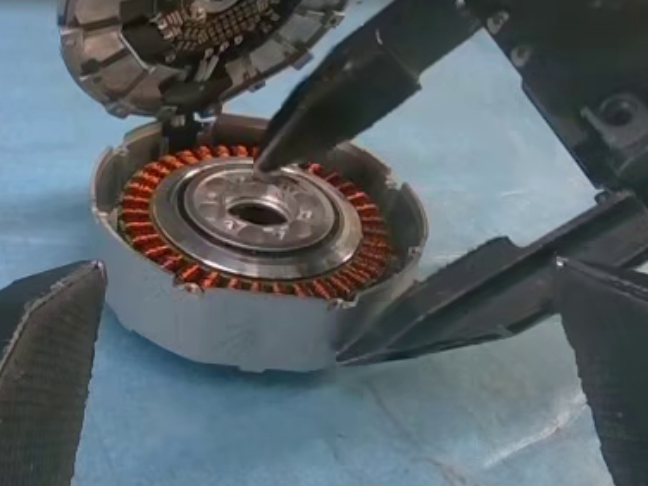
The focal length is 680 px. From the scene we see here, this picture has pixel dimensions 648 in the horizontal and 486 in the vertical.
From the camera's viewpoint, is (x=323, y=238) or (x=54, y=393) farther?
(x=323, y=238)

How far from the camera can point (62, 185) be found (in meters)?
0.23

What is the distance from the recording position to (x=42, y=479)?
7.5 cm

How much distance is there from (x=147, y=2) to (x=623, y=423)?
0.14m

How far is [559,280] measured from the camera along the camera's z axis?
0.10m

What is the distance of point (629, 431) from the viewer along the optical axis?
0.289ft

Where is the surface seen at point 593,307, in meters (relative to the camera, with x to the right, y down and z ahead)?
(0.037, 0.009, 0.096)

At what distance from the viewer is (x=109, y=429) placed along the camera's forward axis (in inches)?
5.96

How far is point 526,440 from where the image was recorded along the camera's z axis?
17.8 centimetres

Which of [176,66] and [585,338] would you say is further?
[176,66]

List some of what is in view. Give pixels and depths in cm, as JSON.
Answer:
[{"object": "motor housing", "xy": [249, 240], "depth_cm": 17.8}]

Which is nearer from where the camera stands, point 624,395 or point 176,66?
point 624,395

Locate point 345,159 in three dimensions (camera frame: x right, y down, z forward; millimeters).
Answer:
(7, -26, 213)

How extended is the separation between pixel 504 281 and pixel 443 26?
64 mm

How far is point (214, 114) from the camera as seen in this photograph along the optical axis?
8.40 inches

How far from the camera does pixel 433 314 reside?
0.510 feet

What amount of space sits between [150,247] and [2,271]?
53mm

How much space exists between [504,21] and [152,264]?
0.10 m
